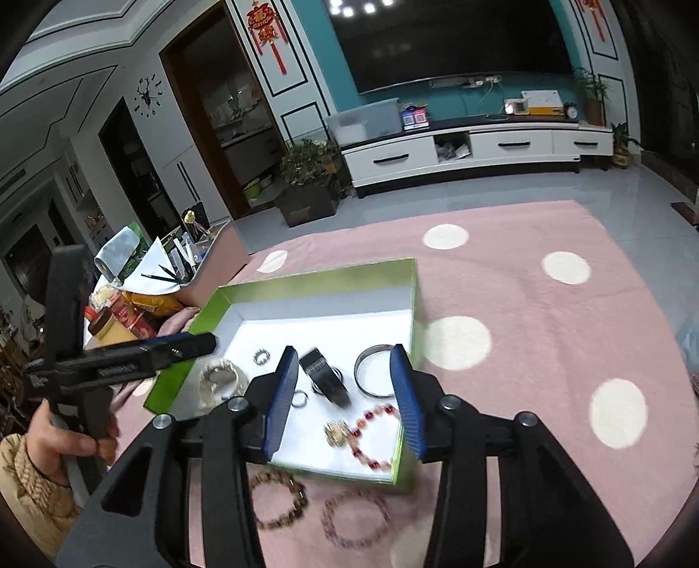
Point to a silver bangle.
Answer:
(378, 369)

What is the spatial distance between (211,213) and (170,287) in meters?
2.575

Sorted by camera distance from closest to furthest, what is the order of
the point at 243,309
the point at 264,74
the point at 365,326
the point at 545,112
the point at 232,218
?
the point at 365,326, the point at 243,309, the point at 545,112, the point at 264,74, the point at 232,218

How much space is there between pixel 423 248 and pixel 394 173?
1.437 meters

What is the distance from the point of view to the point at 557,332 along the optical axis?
20.8cm

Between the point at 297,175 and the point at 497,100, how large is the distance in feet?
5.241

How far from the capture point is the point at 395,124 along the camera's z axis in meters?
1.466

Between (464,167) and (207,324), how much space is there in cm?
172.0

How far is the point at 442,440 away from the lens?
58 millimetres

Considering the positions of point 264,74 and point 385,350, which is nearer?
point 385,350

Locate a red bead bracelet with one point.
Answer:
(371,437)

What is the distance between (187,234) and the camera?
0.521m

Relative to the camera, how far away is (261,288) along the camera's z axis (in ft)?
1.103

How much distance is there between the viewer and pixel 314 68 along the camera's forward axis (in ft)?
4.864

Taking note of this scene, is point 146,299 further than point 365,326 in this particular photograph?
Yes

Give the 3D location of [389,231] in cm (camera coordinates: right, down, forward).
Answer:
(7.6, -9.1, 45.9)

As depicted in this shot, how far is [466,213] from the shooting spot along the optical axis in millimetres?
427

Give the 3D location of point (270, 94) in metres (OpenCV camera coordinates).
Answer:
(-0.589, -1.477, 1.660)

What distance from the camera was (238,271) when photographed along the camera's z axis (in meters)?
0.549
